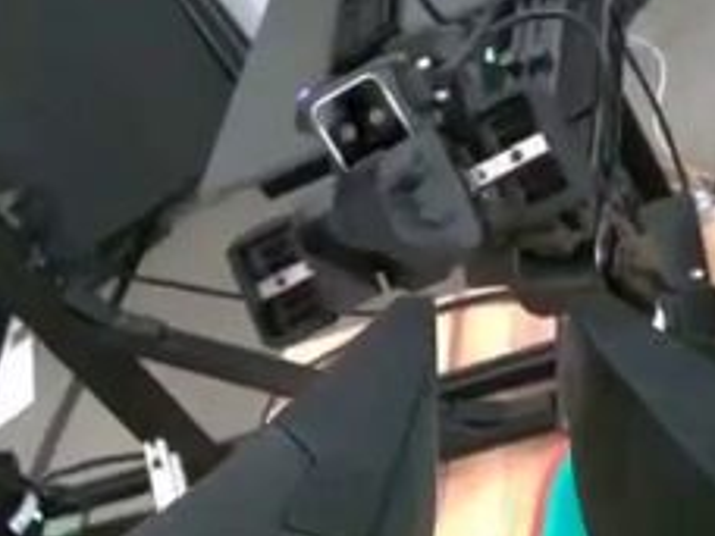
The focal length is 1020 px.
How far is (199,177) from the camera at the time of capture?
11.336 ft

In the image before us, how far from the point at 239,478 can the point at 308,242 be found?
0.420 m

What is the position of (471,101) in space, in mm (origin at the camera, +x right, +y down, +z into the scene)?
(55, -79, 476)

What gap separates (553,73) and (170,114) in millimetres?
3031

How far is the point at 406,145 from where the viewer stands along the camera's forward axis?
17.98 inches

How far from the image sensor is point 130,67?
3326mm

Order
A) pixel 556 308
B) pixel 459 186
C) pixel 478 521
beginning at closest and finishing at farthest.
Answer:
1. pixel 459 186
2. pixel 556 308
3. pixel 478 521

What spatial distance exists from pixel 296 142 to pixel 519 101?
750 millimetres

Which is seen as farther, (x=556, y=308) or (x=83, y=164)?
(x=83, y=164)

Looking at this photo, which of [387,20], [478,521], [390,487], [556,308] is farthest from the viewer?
[387,20]

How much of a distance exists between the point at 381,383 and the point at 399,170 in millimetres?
365

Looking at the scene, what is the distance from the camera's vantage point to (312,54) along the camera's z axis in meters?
1.349

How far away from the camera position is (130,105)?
3.330 m

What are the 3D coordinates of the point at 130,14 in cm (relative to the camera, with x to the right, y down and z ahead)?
(-74.4, -83.6, 332.3)

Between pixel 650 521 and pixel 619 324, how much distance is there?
0.070 ft

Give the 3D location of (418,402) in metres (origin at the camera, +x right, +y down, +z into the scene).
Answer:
(0.005, 0.010, 0.081)

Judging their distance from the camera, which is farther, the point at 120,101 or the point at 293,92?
the point at 120,101

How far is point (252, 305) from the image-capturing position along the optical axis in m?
0.523

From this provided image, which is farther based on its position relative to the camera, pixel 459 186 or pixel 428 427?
pixel 459 186

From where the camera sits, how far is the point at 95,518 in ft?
3.208

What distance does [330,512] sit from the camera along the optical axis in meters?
0.063

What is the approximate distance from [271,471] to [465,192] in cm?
40.1

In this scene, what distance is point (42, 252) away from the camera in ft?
2.425
